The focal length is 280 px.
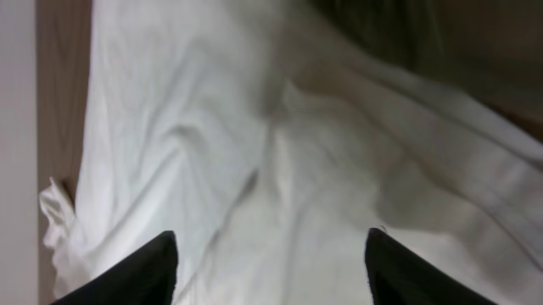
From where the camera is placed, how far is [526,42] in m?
0.081

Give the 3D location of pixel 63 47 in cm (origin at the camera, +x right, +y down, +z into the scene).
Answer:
(-23.2, -11.7, 30.7)

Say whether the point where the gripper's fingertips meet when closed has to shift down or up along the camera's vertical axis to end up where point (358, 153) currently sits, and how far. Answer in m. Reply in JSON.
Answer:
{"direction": "up", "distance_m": 0.034}

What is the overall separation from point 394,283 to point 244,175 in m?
0.107

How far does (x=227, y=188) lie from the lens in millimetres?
179

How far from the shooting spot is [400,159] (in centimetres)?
11.1

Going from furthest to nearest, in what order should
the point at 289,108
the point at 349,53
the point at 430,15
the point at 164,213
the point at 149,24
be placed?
1. the point at 164,213
2. the point at 149,24
3. the point at 289,108
4. the point at 349,53
5. the point at 430,15

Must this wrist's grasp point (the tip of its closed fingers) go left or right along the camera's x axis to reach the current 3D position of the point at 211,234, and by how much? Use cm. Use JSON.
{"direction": "left", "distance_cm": 4.2}

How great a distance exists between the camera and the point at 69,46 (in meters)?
0.295

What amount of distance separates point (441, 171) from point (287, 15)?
9.4 centimetres

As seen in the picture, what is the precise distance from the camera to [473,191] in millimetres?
97

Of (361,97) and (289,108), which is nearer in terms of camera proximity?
(361,97)

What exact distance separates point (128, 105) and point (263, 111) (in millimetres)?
150

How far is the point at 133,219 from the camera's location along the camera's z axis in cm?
27.8

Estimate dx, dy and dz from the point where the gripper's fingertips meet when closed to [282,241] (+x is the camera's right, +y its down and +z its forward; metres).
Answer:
(0.008, 0.017, 0.064)

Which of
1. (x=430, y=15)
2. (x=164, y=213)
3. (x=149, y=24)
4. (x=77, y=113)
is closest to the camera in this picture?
(x=430, y=15)

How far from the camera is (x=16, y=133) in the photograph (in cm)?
44.1

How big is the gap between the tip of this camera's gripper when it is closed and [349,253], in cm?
5.8

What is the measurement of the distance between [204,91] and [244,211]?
0.080m

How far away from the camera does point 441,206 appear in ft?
0.344

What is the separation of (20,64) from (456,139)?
0.519m

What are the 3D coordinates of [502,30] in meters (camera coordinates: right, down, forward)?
(0.072, -0.037, 0.084)

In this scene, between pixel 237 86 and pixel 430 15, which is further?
pixel 237 86

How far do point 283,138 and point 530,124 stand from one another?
0.310ft

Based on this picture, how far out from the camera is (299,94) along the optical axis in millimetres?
133

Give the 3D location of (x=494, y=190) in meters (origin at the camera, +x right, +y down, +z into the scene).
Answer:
(0.077, 0.013, 0.094)

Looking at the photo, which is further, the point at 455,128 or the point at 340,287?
the point at 340,287
